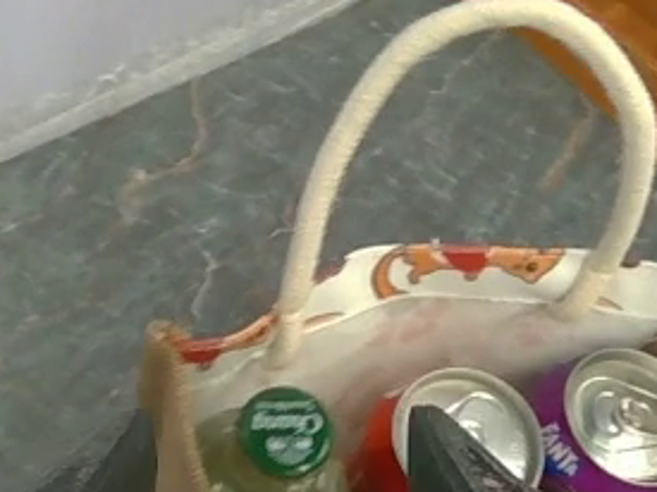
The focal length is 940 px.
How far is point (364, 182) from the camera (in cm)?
51.4
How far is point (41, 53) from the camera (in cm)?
44.7
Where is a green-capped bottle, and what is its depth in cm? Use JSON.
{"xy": [273, 469], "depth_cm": 24.8}
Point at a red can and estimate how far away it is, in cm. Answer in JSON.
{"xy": [476, 400], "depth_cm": 33.0}
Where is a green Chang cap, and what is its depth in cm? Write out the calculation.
Pixel: (285, 423)
Edges: (237, 432), (330, 432)
Apparent span = 330 - 237 = 93 px
True span ≈ 2.5 cm
Distance from the camera = focal length * true span / apparent span = 940 * 2.5 / 93 = 25.3 cm
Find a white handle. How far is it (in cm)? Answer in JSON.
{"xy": [502, 10], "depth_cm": 24.1}
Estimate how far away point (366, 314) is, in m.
0.323
